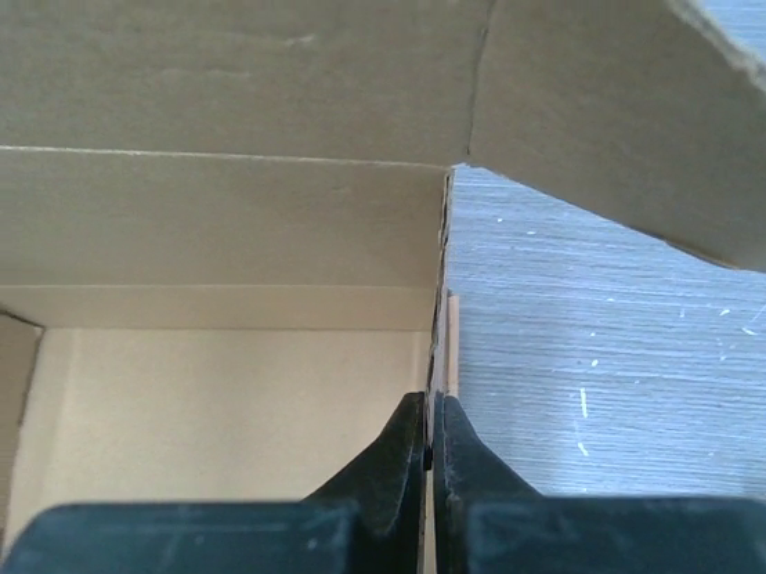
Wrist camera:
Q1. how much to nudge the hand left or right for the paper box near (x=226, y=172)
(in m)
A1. Left by 0.058 metres.

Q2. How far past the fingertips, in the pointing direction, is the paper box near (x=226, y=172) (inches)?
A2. ~2.2 inches.

